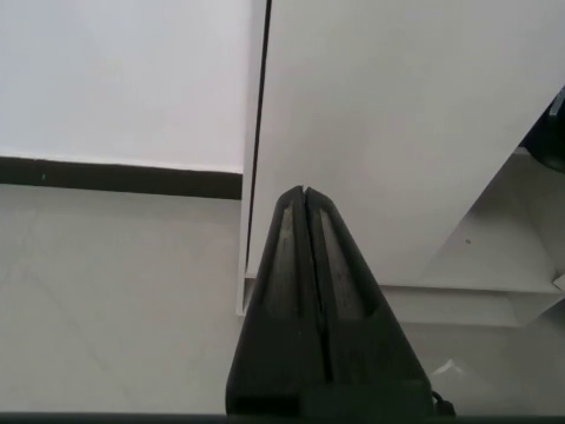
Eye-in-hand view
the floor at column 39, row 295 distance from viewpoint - 63.7 cm
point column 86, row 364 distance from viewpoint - 58.3 cm
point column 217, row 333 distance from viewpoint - 64.4 cm
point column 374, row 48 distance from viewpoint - 30.2 cm
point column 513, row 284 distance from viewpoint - 60.7 cm
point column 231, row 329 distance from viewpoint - 65.0 cm
